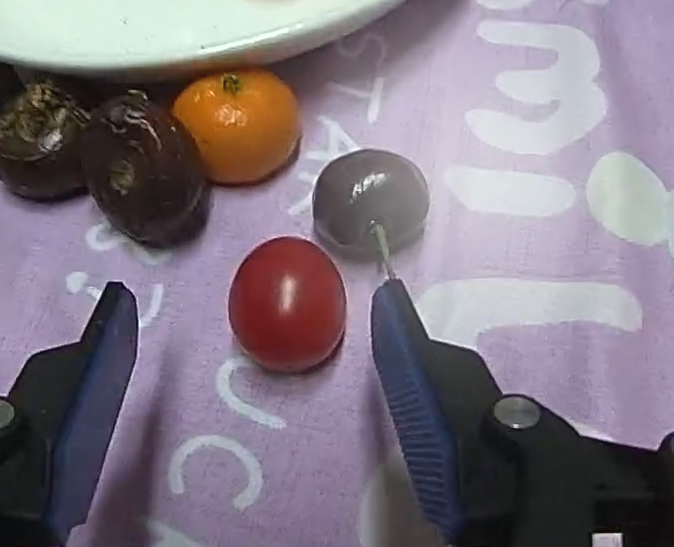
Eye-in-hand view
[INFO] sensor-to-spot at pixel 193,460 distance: 147 mm
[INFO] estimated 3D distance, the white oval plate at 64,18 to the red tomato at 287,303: 161 mm
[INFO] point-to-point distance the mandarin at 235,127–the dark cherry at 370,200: 44 mm
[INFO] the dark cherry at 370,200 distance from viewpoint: 155 mm
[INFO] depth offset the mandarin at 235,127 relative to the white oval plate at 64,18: -47 mm
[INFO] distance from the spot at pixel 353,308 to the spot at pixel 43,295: 91 mm
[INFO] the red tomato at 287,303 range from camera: 142 mm
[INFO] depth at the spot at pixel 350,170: 158 mm
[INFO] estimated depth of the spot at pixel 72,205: 181 mm
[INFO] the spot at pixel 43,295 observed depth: 168 mm
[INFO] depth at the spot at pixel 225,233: 176 mm
